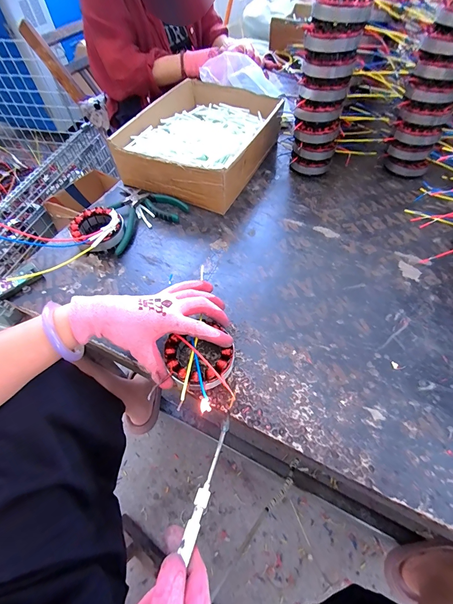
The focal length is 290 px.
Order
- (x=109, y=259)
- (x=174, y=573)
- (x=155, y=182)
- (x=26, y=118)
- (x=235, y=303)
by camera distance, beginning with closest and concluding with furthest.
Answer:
(x=174, y=573) → (x=235, y=303) → (x=109, y=259) → (x=155, y=182) → (x=26, y=118)

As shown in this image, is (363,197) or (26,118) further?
(26,118)

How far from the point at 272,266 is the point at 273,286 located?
1.63 inches

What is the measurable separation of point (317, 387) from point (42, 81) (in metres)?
1.42

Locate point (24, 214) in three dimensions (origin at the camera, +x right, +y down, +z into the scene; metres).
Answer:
(-0.697, -0.304, 1.000)

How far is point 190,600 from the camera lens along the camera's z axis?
218mm

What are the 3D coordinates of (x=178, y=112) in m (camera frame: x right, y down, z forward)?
(-0.108, -0.429, 0.652)

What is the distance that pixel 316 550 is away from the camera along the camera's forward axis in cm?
68.6

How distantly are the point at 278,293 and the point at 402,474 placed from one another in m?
0.26

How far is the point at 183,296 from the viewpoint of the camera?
36.1 cm

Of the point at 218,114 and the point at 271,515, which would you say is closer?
the point at 218,114

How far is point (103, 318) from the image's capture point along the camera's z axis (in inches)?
12.10

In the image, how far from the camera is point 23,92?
3.673 ft

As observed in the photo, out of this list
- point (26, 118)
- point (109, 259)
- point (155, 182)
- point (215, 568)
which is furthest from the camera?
point (26, 118)

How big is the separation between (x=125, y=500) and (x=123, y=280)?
0.64 meters

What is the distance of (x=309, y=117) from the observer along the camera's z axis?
0.53m

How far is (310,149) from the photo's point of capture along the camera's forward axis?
56.4 cm

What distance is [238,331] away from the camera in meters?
0.41

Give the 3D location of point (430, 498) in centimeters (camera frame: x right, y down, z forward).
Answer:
(20.4, 19.7, 28.9)

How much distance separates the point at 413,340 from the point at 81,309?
16.49 inches

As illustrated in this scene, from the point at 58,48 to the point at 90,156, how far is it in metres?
0.34

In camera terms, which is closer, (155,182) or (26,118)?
(155,182)

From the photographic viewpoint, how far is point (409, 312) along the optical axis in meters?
0.42
